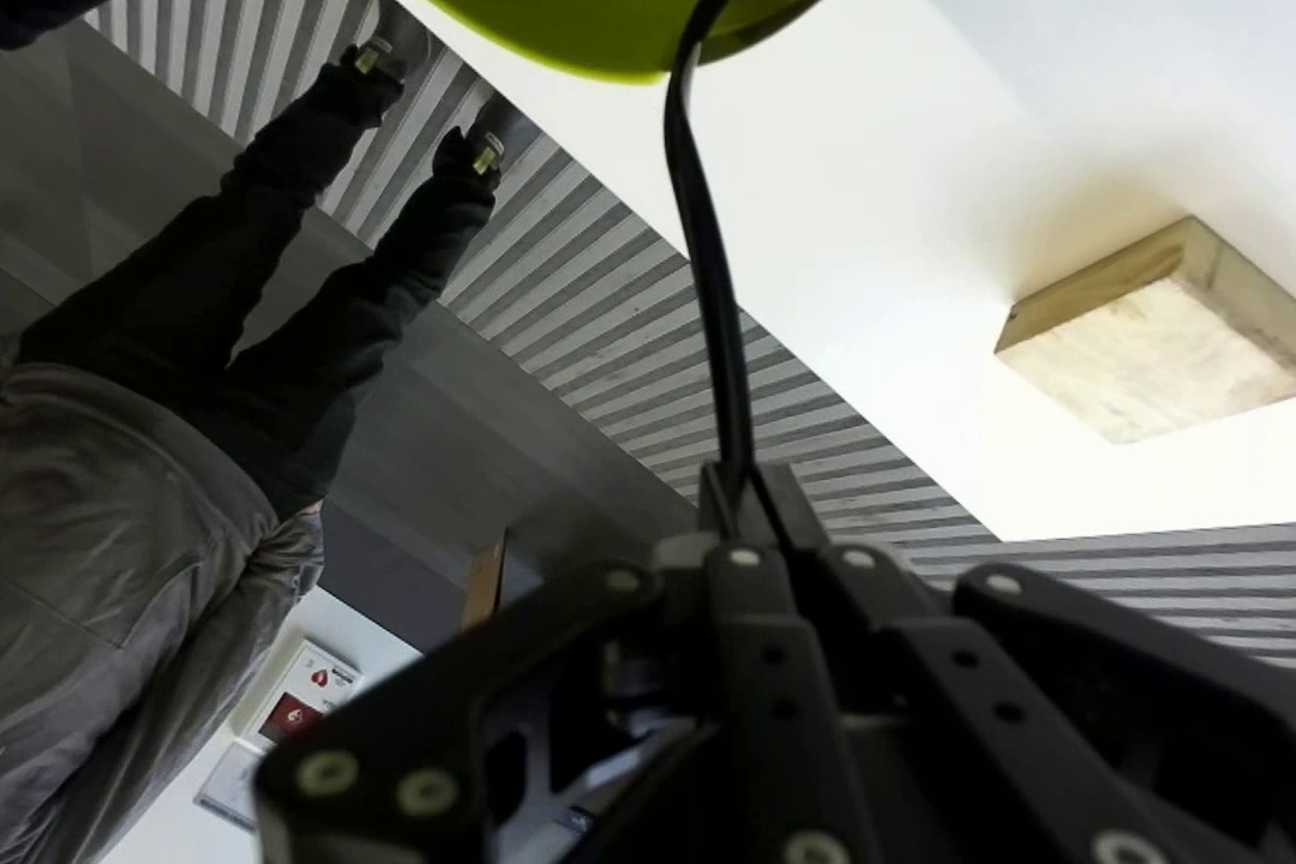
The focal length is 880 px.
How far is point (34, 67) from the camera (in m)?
2.366
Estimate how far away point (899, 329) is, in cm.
39.5
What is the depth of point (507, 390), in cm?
267.5
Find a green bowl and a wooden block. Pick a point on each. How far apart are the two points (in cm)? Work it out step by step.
Green bowl: pixel (609, 40), depth ≈ 24.6 cm
Wooden block: pixel (1163, 340), depth ≈ 29.7 cm
Gap in the image plane ≈ 20.3 cm
Depth gap = 29.7 - 24.6 = 5.1 cm
Total distance = sqrt(gap in the image plane^2 + depth gap^2) = sqrt(20.3^2 + 5.1^2) = 20.9 cm
